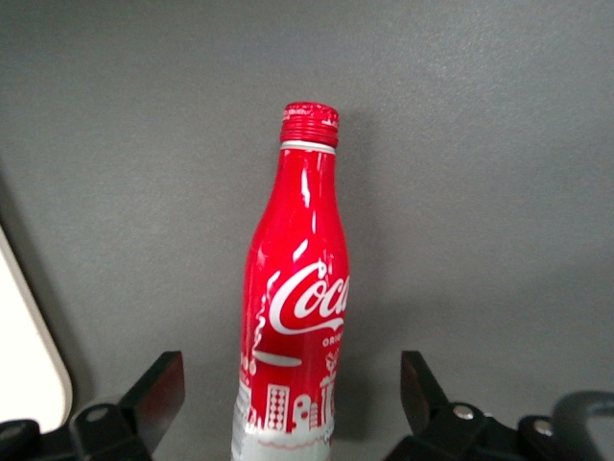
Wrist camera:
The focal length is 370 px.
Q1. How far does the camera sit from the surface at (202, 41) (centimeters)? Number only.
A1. 20.8

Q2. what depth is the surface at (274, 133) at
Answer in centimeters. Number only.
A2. 20.8

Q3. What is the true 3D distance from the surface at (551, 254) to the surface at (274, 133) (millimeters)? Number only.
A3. 162

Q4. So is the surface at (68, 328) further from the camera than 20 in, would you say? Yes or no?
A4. No

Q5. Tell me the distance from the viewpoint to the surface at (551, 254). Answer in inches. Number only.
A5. 7.6

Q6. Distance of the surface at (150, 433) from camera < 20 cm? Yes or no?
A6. Yes

